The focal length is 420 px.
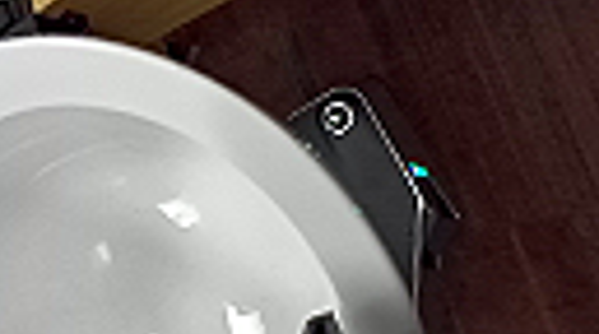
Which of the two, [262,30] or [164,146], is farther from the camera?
[262,30]

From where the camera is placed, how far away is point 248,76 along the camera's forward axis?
45.14 inches

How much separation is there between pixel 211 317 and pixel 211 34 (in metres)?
1.097

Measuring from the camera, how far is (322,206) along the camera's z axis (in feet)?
0.543

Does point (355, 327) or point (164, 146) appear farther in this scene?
point (164, 146)

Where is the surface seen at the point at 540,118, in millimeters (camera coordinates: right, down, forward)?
(502, -102, 879)

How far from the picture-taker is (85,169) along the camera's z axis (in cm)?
20.0

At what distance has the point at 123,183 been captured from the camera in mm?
201

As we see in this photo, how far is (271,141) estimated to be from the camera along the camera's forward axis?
166mm

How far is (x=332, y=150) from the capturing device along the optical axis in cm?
76.3

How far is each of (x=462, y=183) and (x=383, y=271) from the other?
868 millimetres

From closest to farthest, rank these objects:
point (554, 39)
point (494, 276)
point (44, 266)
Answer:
point (44, 266) → point (554, 39) → point (494, 276)

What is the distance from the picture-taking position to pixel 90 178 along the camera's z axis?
20.1cm

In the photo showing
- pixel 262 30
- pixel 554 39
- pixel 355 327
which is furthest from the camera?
pixel 262 30

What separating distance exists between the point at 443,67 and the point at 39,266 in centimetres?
90.9

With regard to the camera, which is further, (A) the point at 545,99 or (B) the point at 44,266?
(A) the point at 545,99

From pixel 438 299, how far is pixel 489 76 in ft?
1.743

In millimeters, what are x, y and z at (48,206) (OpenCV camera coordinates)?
(-119, 19, 197)

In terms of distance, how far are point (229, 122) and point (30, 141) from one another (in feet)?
0.335

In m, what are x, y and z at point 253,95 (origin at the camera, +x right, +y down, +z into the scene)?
(-0.128, -0.200, 1.150)

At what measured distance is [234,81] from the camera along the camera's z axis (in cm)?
116.6

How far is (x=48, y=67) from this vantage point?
0.177 m

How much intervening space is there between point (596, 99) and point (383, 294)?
0.890 metres
